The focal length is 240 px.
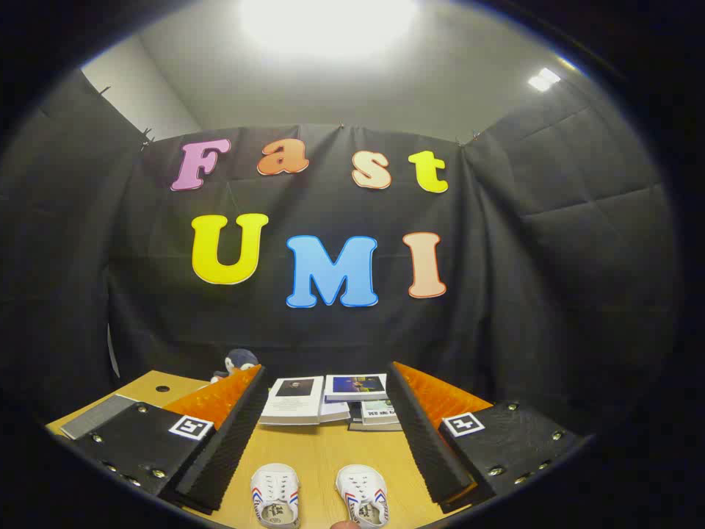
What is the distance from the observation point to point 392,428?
483 millimetres

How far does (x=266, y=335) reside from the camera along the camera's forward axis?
86.2 cm

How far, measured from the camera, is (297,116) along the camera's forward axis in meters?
1.95

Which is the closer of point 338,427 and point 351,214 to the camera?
point 338,427

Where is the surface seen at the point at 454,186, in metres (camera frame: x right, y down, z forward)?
(0.529, -0.456, 1.094)

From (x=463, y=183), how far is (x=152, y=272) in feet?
5.19

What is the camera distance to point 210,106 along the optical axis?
182.5 cm

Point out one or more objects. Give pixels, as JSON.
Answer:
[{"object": "worktop", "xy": [320, 455]}]

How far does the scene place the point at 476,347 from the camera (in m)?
0.89

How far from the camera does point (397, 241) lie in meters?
1.01

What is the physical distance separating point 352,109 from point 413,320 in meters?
2.24

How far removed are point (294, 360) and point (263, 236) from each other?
590 millimetres

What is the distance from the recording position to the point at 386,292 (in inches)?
37.97

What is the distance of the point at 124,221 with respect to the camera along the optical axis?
79.6 centimetres

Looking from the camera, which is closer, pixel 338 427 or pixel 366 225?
pixel 338 427

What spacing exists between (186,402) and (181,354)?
1.03 metres

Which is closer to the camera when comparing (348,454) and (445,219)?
(348,454)

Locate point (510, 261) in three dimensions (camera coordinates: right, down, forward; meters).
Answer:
(0.634, -0.019, 0.819)
